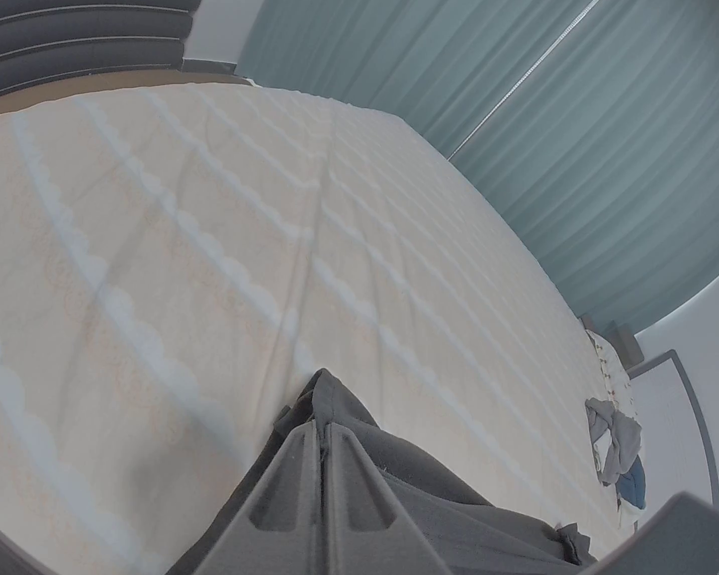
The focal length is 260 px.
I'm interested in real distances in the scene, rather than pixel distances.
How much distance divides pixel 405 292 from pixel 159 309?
230mm

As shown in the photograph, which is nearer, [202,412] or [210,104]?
[202,412]

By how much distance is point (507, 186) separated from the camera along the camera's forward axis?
1.321 meters

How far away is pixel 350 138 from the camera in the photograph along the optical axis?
49.4 centimetres

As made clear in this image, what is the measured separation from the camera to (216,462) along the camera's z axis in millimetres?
102

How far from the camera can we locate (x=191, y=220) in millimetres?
171

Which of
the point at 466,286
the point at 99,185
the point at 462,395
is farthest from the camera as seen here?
the point at 466,286

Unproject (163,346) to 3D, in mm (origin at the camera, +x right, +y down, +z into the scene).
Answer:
(-106, 32, 115)

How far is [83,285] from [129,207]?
0.238ft

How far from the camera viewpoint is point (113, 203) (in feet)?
0.436

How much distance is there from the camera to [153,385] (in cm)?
10.2

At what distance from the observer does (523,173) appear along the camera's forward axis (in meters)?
1.252

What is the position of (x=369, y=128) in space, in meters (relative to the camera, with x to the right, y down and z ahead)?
(0.038, -0.428, 0.644)

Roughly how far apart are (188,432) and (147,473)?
0.029 metres

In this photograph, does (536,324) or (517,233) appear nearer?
(536,324)

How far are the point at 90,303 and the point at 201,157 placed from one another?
0.183 m

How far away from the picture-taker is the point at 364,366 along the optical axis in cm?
19.7

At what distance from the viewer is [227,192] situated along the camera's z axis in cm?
20.9

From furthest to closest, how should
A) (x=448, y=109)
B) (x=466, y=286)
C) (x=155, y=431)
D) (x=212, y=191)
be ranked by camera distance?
(x=448, y=109) > (x=466, y=286) > (x=212, y=191) > (x=155, y=431)

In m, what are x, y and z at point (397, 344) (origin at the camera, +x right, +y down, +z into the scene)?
(0.035, 0.051, 0.234)

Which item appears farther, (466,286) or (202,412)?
(466,286)

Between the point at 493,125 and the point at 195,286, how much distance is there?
5.217 ft

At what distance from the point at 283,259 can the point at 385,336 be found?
0.110 metres
